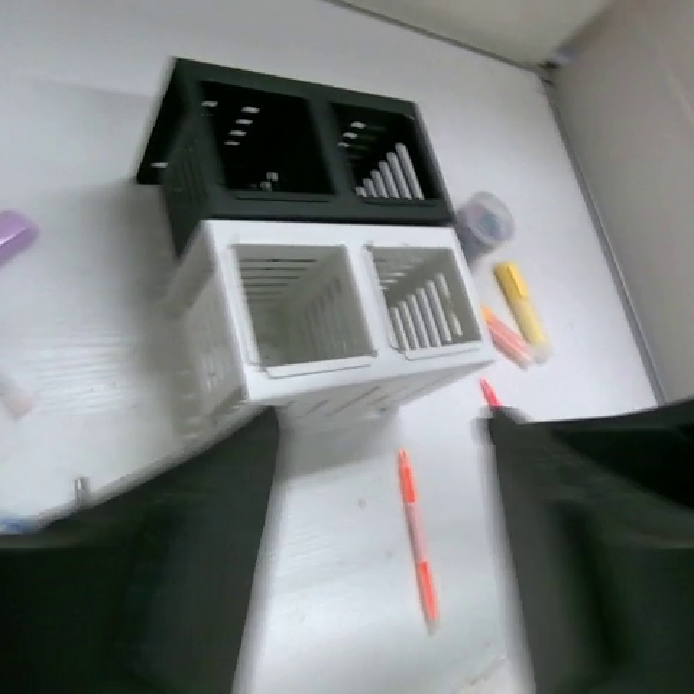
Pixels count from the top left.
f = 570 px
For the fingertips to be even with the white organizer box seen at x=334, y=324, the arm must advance 6.8 inches.
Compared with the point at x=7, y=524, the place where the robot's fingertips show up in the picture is higher.
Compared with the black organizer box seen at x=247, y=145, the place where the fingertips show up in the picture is lower.
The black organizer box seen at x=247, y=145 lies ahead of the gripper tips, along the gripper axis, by 12.0 inches.
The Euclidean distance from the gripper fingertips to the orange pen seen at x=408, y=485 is 13.5 inches.
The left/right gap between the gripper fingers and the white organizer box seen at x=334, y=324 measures 1.7 inches to the left.
